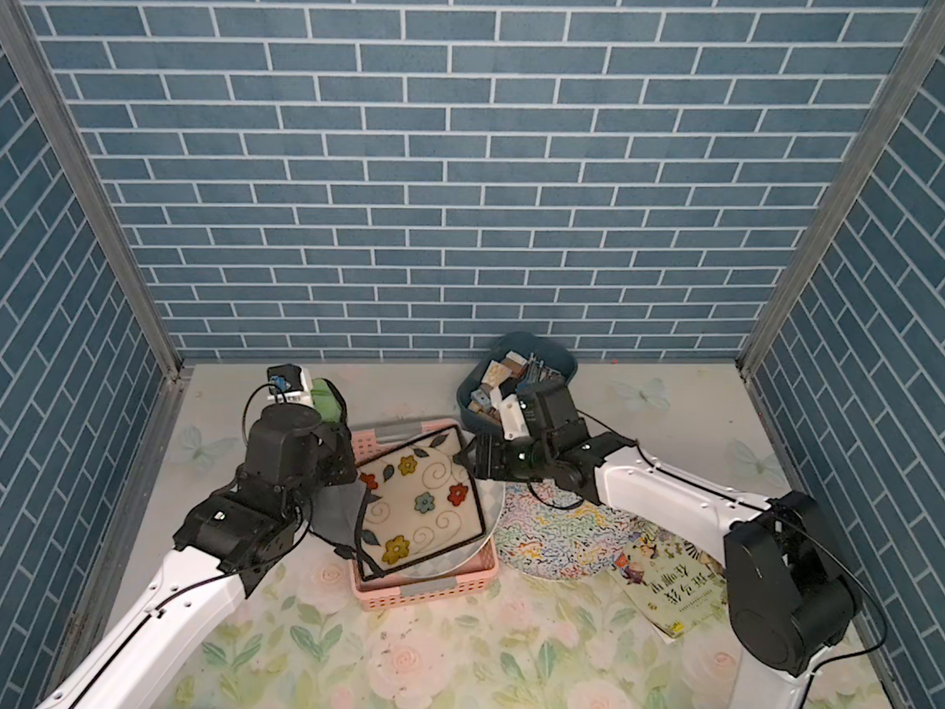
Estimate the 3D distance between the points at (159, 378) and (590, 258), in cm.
88.7
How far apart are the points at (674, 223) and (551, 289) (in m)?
0.234
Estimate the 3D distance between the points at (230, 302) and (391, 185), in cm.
40.1
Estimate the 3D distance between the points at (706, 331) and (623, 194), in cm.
38.8
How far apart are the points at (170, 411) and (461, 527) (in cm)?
64.3
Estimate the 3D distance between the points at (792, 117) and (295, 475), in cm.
89.0
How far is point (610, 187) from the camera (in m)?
0.986
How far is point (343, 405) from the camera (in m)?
0.805
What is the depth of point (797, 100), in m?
0.879
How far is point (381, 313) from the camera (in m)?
1.177
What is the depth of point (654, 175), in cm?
96.8
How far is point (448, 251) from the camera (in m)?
1.066
